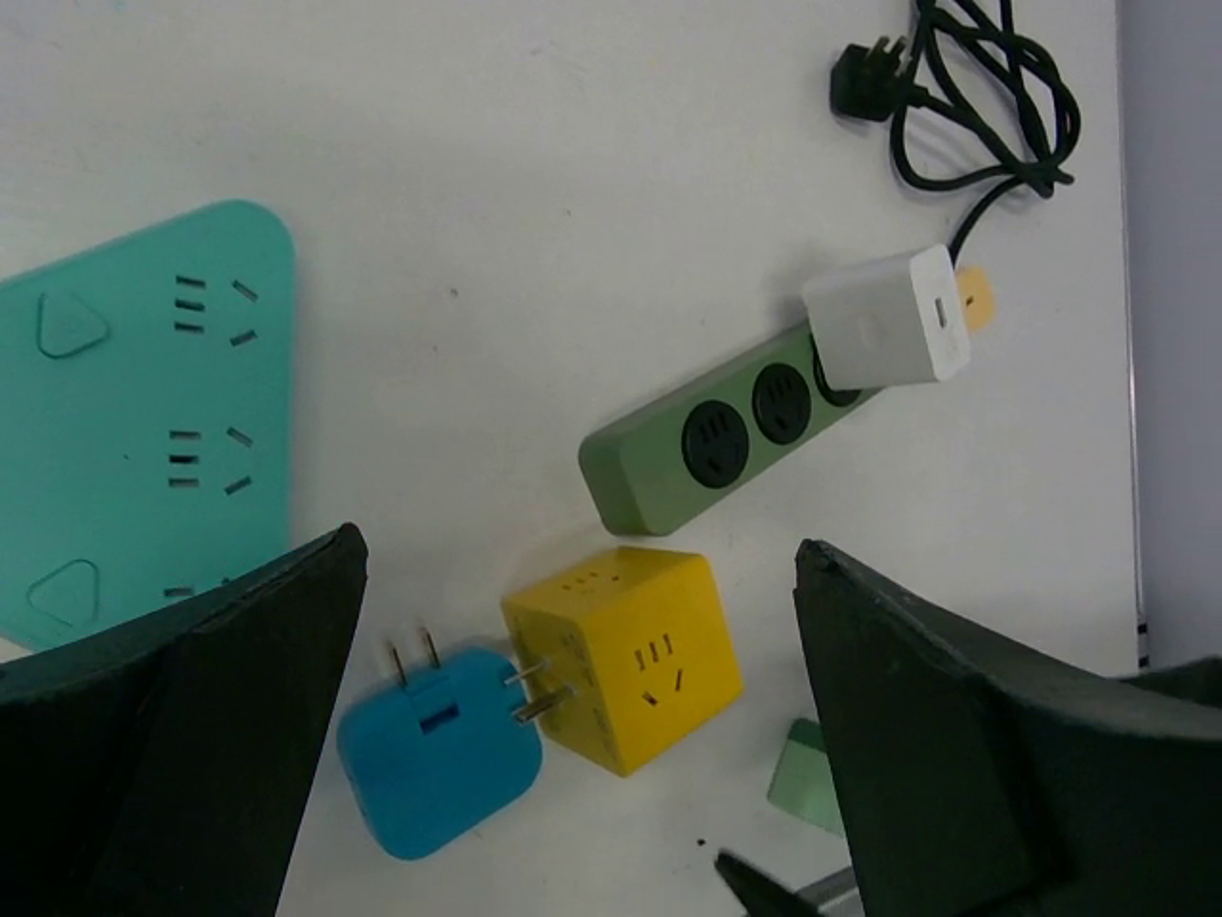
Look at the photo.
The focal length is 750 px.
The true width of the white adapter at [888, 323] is 6 cm.
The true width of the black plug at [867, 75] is 4 cm.
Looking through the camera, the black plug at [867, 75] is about 39 cm away.
